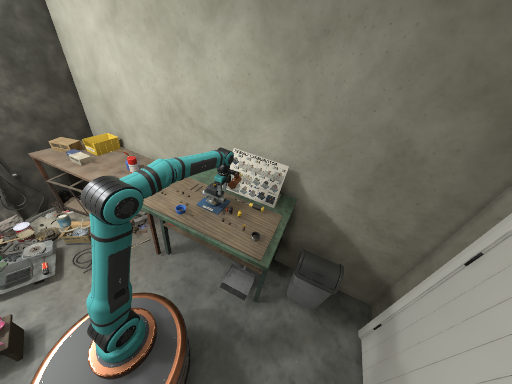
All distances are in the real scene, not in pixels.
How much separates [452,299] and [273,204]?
985 millimetres

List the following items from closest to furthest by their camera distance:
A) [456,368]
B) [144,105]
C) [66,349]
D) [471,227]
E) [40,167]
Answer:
[456,368] → [66,349] → [471,227] → [144,105] → [40,167]

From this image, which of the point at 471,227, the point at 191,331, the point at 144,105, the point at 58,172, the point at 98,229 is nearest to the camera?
the point at 98,229

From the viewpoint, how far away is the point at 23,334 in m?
1.161

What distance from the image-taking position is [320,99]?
1.051 meters

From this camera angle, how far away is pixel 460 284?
0.856 metres

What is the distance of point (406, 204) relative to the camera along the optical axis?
1.143 meters

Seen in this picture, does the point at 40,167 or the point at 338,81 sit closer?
the point at 338,81

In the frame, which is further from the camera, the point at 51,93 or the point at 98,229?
the point at 51,93

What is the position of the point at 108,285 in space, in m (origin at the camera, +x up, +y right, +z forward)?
(-0.306, -0.482, 0.611)

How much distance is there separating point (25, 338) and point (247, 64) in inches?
84.89

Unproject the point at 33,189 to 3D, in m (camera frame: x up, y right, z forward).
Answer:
(0.024, -2.118, 1.779)

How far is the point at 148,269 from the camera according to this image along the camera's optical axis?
1.615 meters

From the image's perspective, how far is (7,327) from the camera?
104.1 centimetres

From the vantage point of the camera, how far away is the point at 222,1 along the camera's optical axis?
1.007 metres

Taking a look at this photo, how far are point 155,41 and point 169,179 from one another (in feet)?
3.970

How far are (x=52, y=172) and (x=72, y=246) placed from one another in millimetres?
809

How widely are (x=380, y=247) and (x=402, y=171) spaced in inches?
23.60

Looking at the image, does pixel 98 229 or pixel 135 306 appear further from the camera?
pixel 135 306

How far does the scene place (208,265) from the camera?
5.686 feet

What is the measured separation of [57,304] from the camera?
131.6 centimetres

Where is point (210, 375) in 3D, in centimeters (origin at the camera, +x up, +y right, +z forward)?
(-113.4, -28.1, 115.5)

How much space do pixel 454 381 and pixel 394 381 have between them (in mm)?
385
